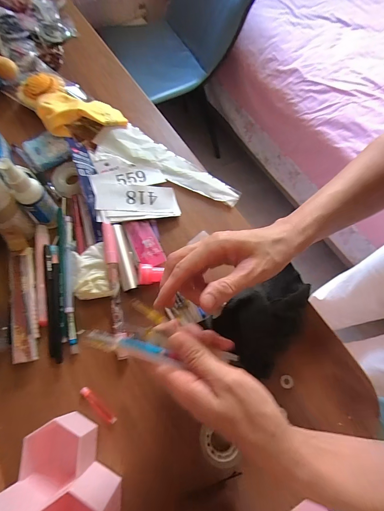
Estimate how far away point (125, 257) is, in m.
0.352
